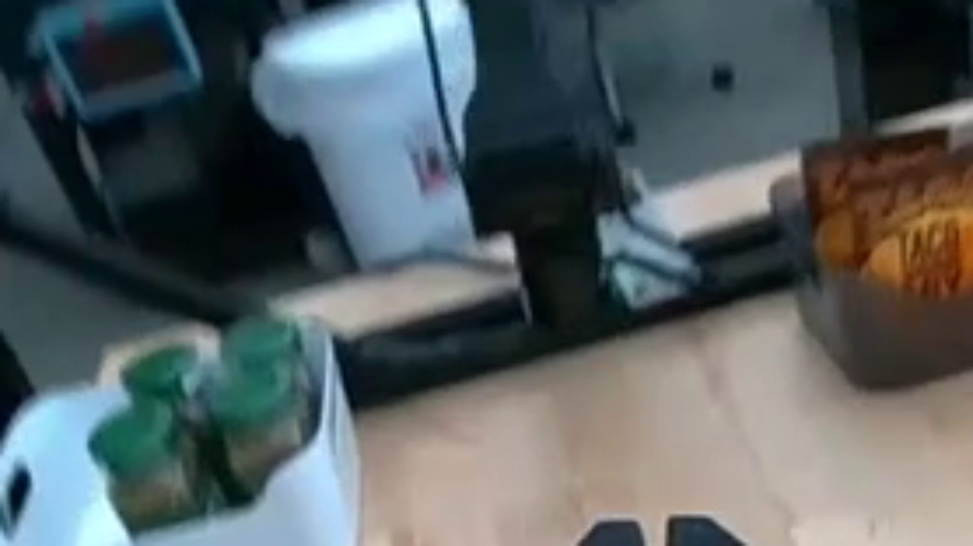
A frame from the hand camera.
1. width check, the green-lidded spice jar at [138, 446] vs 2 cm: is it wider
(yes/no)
yes
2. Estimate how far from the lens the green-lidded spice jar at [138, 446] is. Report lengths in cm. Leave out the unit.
57.2
